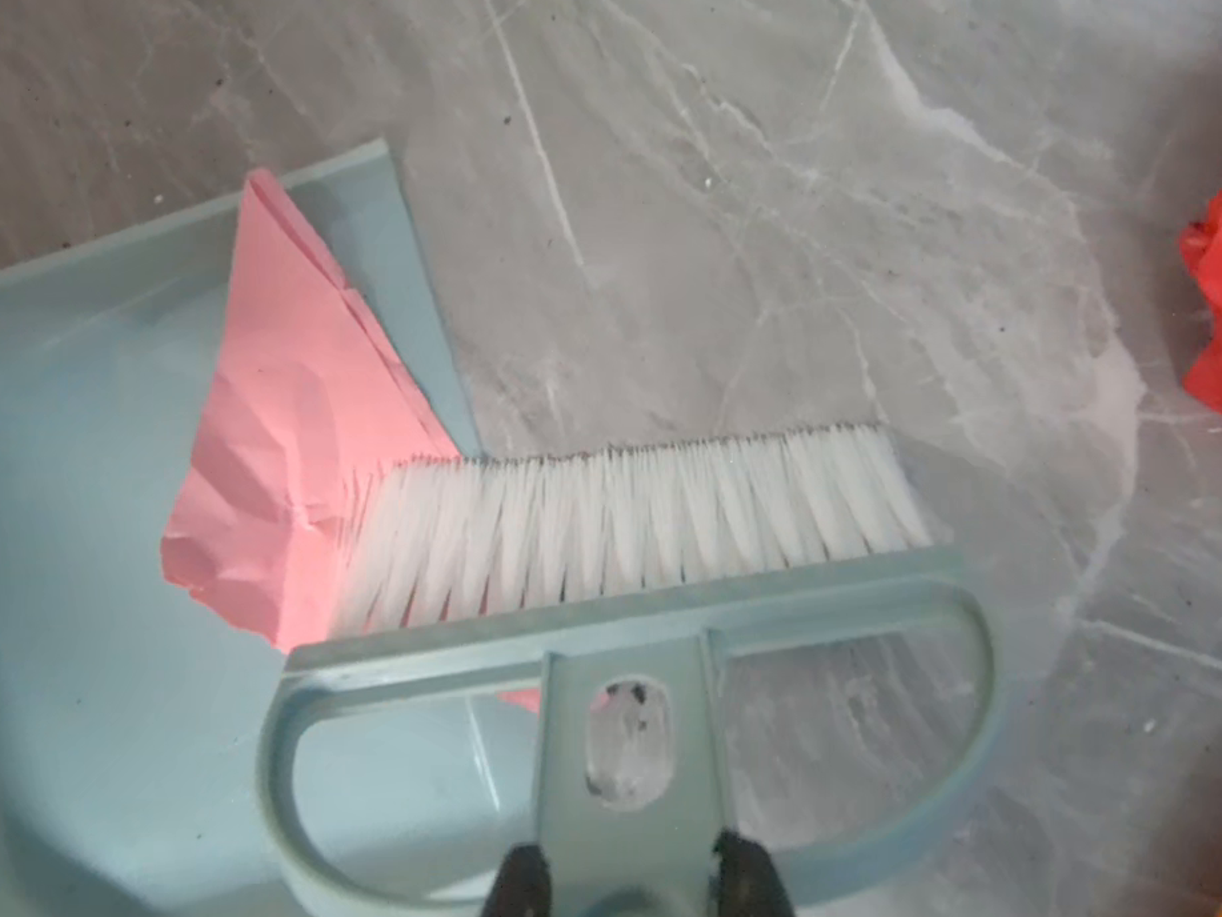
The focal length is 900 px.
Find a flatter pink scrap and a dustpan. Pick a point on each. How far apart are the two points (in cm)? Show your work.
Flatter pink scrap: pixel (313, 412), depth: about 17.5 cm
Dustpan: pixel (65, 889), depth: about 16.4 cm
Gap in the image plane: about 9.1 cm
Depth gap = 17.5 - 16.4 = 1.1 cm
Straight-line distance = sqrt(gap in the image plane^2 + depth gap^2) = sqrt(9.1^2 + 1.1^2) = 9.2 cm
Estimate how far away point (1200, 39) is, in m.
0.19
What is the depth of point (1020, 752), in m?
0.17
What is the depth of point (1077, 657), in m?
0.17
